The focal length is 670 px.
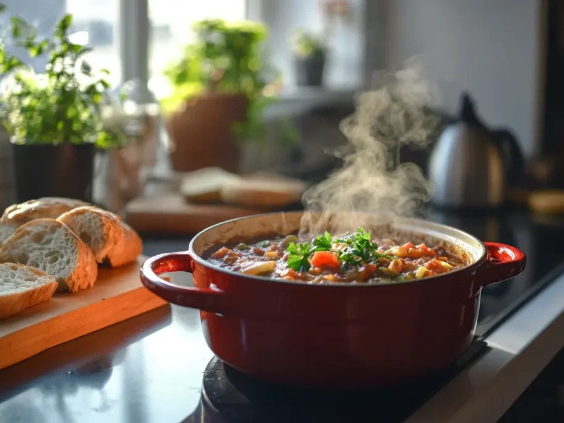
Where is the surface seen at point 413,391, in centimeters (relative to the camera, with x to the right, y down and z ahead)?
(15, 21, 79)

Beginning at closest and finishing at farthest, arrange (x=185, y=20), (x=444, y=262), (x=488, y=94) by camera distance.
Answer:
(x=444, y=262)
(x=185, y=20)
(x=488, y=94)

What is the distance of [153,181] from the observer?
6.83 ft

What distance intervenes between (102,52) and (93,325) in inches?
51.7

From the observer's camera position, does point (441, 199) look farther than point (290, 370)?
Yes

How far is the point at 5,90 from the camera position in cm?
135

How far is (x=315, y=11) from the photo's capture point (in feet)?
10.0

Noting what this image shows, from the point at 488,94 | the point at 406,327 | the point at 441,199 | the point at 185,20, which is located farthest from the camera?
the point at 488,94

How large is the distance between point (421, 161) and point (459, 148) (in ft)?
1.76

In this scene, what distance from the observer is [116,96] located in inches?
74.4

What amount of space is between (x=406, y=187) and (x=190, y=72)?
84cm

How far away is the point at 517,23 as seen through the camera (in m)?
2.96

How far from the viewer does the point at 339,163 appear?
2546 millimetres

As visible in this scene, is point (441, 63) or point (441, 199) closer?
point (441, 199)

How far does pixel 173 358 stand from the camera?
886mm

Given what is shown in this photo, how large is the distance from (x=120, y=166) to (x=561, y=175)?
178 centimetres

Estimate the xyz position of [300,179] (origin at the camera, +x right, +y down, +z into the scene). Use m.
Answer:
(0.06, -0.10, 2.22)

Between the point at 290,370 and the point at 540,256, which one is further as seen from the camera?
the point at 540,256

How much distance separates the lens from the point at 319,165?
2.52 metres

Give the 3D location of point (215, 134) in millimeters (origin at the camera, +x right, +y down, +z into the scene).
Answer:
(-208, -241, 2101)

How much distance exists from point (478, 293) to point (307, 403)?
24cm

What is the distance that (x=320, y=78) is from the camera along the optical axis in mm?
2911

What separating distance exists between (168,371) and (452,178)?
1.34m
